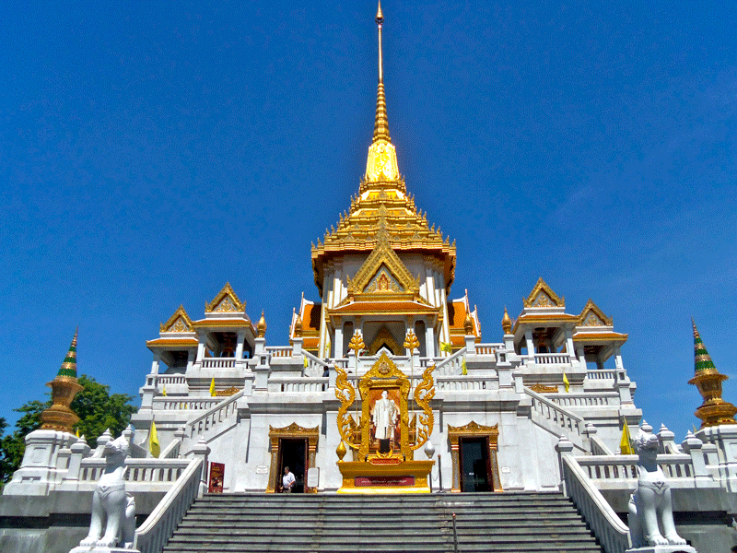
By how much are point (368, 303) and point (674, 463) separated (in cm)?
1751

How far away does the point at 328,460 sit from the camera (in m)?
19.0

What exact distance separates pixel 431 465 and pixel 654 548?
25.0 feet

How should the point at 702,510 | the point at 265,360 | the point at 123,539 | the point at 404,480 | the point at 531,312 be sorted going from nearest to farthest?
the point at 123,539, the point at 702,510, the point at 404,480, the point at 265,360, the point at 531,312

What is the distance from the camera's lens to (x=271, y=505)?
14.2 meters

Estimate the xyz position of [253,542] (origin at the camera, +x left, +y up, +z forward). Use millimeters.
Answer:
(2461, -5702, 12680)

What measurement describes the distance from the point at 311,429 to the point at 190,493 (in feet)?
20.1

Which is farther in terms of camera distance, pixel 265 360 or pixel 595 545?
pixel 265 360

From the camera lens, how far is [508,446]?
19078 mm

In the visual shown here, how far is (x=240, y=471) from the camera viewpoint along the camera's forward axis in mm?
19281

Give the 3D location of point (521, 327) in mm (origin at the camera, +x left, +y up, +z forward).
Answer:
(-8970, -2990, 34562)

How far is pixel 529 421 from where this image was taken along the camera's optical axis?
19.5 metres

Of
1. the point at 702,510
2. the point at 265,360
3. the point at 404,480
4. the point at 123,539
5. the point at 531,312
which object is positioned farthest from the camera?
the point at 531,312

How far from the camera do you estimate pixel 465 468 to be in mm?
19188

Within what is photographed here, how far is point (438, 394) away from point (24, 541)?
1214cm

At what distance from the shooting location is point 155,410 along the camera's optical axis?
2208 centimetres

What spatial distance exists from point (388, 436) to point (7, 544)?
32.8 feet

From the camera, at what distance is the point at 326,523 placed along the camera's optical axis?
13.5 m

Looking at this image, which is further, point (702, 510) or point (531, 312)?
point (531, 312)

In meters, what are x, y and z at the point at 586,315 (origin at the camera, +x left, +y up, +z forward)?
(-13.44, -2.42, 36.47)

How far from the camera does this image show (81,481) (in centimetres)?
1393

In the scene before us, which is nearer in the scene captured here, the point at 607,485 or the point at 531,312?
the point at 607,485

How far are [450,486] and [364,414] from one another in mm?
3617
